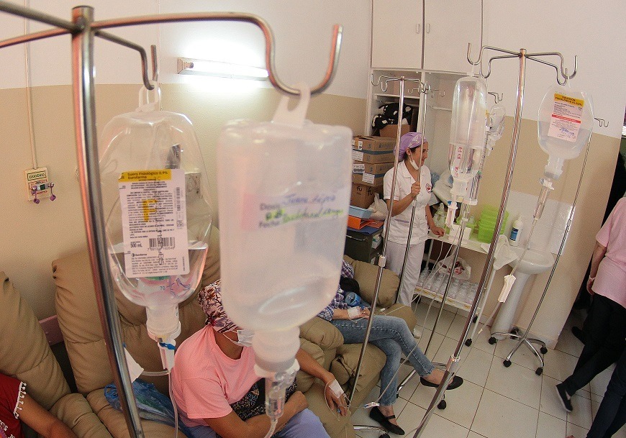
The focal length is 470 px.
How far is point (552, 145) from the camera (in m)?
0.79
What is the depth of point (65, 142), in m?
0.85
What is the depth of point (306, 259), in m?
0.37
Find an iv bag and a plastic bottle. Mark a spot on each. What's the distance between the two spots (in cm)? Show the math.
Iv bag: at (282, 223), depth ≈ 34.6 cm
Plastic bottle: at (467, 131), depth ≈ 79.5 cm
Difference across the image ≈ 32.0 cm
Depth difference = 79.5 - 34.6 = 44.9 cm
Total distance = sqrt(difference across the image^2 + depth difference^2) = sqrt(32.0^2 + 44.9^2) = 55.1 cm
